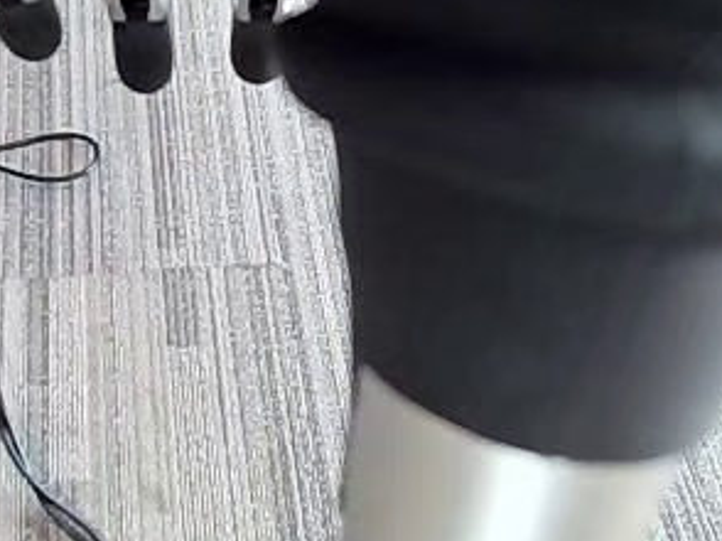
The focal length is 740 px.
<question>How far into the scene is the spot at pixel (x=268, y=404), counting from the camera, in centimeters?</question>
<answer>62.3 centimeters from the camera.</answer>
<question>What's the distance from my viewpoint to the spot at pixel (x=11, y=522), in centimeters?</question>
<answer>Depth: 54.8 centimeters.</answer>
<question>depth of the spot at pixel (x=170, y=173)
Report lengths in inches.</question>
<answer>Estimated at 26.2 inches.</answer>
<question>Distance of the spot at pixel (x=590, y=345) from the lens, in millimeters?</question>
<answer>Close to 60 millimeters.</answer>
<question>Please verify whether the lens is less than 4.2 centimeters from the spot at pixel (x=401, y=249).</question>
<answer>No.</answer>
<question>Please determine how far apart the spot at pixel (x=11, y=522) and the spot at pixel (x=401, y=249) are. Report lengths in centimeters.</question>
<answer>It's about 58.6 centimeters.</answer>
